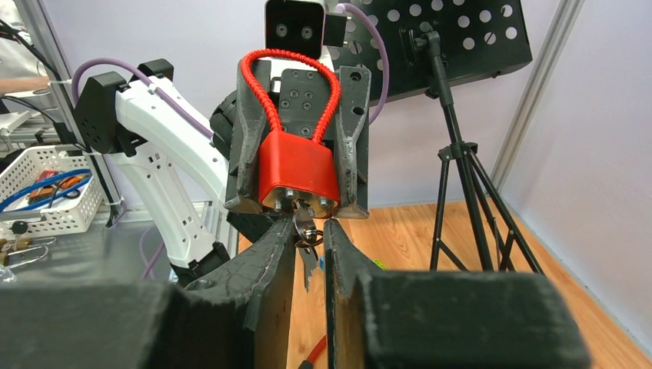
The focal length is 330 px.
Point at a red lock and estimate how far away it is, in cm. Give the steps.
Location: (297, 163)
Endpoints: (259, 165), (336, 182)
Size in the image = √((336 - 259)² + (182 - 165)²) = 79 px
Actual size ≈ 3.4 cm
Distance from the camera = focal length · actual size / size in the image = 330 · 3.4 / 79 = 14.2 cm
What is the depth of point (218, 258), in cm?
53.3
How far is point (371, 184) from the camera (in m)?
0.90
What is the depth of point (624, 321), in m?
0.62
